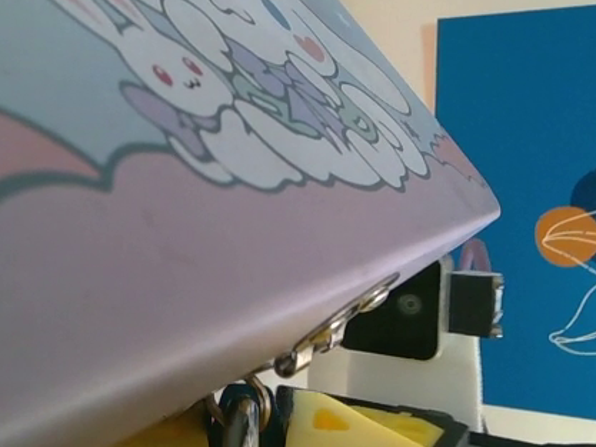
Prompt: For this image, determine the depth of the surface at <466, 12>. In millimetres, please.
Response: 614

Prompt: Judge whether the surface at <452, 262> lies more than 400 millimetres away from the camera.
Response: nope

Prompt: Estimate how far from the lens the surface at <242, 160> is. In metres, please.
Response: 0.075

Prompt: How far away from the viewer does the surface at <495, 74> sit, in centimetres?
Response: 61.2

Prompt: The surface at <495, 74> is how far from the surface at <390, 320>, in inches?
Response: 18.4

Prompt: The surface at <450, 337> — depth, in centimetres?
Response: 22.3

